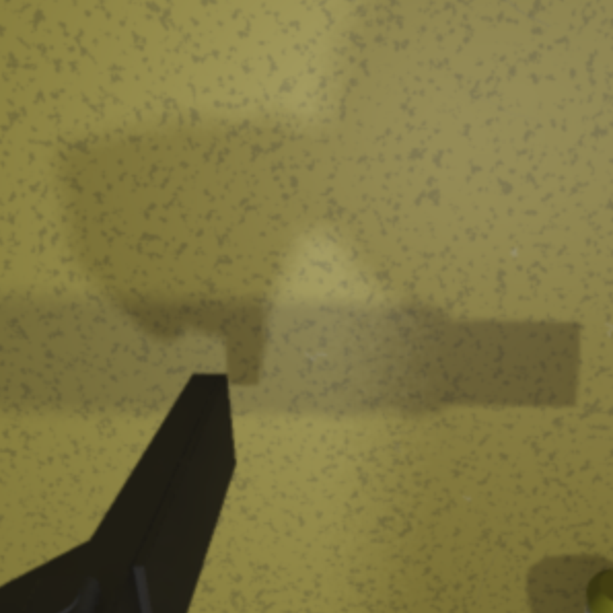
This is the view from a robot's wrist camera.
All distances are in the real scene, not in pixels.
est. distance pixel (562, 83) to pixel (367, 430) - 84 millimetres
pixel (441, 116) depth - 110 millimetres
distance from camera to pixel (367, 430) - 142 millimetres
